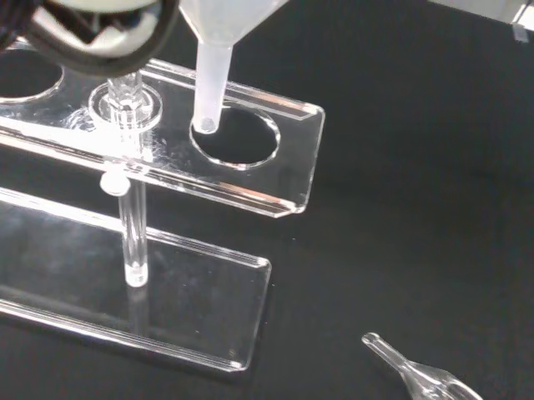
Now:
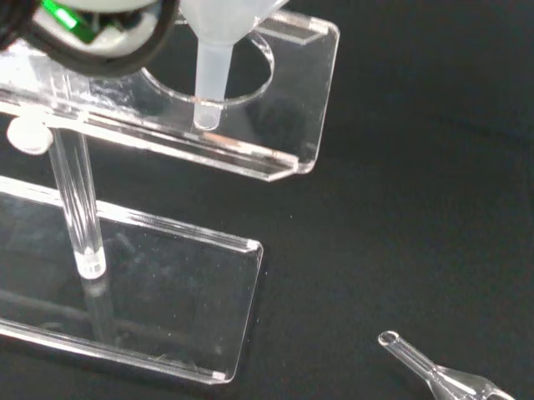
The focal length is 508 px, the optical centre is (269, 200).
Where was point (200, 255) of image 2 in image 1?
[220, 269]
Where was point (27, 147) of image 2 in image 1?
[112, 192]
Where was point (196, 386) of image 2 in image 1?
[217, 372]
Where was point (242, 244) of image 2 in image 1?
[254, 261]
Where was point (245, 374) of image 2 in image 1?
[257, 364]
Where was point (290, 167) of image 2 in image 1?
[289, 209]
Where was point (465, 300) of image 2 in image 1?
[436, 310]
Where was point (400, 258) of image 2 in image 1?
[384, 275]
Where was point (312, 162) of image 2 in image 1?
[303, 206]
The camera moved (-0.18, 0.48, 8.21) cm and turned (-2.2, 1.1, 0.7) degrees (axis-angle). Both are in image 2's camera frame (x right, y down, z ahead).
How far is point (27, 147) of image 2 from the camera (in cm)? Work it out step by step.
Match in image 1: (112, 192)
Lens distortion: small
With the camera's turn undone = (112, 192) rotated by (2.2, -1.1, -0.7) degrees = (101, 174)
Parallax in x = 101 - 27 = 74 px
Pixels from centre = 101 - 269 = -168 px
Depth = (focal length * move right - pixels from centre * move ahead) / parallax = (508 * (-0.18) - (-168) * 8.21) / 74 = (-91.44 - (-1379.28)) / 74 = 1287.84 / 74 = 17.4 cm
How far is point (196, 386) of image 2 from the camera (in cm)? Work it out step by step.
Match in image 1: (217, 372)
Lens distortion: small
With the camera's turn undone = (217, 372) rotated by (2.2, -1.1, -0.7) degrees = (210, 352)
Parallax in y = 352 - 386 = -34 px
Pixels from centre = 352 - 200 = 152 px
Depth = (focal length * move down - pixels from centre * move ahead) / parallax = (508 * 0.48 - 152 * 8.21) / (-34) = (243.84 - 1247.92) / (-34) = -1004.08 / (-34) = 29.5 cm
